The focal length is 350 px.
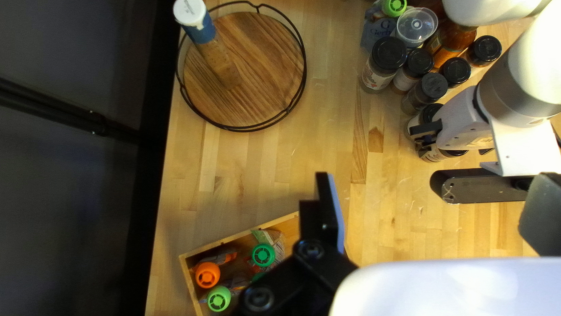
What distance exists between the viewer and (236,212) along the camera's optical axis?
64.5cm

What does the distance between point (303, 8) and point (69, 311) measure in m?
0.730

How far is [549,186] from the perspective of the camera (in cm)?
13.3

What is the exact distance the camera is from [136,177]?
0.859 meters

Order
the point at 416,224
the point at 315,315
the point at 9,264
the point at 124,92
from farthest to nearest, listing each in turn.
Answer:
the point at 124,92, the point at 416,224, the point at 9,264, the point at 315,315

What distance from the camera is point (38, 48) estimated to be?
0.567 metres

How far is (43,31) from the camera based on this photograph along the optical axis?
1.887 ft

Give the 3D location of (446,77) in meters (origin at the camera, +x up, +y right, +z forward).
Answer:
(0.127, 0.263, 0.544)

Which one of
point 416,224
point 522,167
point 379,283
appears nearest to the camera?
point 379,283

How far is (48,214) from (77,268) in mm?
137

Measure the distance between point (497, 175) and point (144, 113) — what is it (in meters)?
0.791

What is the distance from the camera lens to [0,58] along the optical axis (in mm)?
505

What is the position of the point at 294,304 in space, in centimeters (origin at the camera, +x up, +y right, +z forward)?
(-4.2, 0.4, 9.8)

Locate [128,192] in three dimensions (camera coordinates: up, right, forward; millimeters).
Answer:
(-83, -365, 832)

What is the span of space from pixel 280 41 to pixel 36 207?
50.6 cm

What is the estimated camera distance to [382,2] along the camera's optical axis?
0.535 m

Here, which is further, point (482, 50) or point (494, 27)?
point (494, 27)

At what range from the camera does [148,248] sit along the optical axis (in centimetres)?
90.3

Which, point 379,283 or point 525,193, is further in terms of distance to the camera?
point 525,193

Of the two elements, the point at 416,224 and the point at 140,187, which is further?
the point at 140,187

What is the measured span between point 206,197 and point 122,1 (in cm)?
48.9

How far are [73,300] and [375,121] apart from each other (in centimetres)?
66.6

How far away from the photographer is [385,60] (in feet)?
1.749
